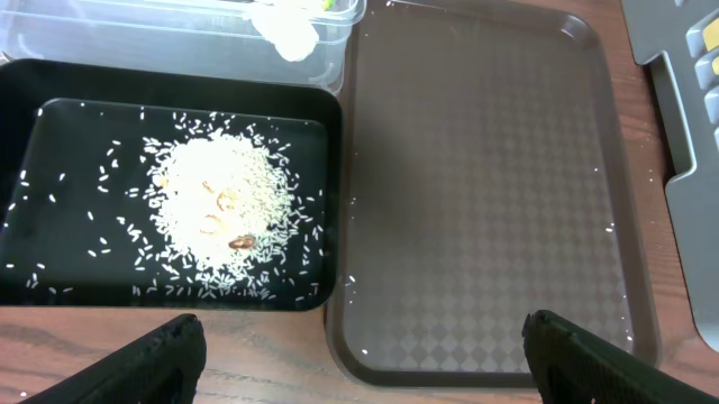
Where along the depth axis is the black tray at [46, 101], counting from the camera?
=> 12.4 in
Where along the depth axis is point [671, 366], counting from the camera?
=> 13.2 in
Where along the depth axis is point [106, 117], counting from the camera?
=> 12.5 in
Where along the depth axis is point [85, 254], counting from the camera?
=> 11.2 in
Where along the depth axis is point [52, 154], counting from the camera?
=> 11.9 in
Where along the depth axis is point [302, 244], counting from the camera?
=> 12.4 in
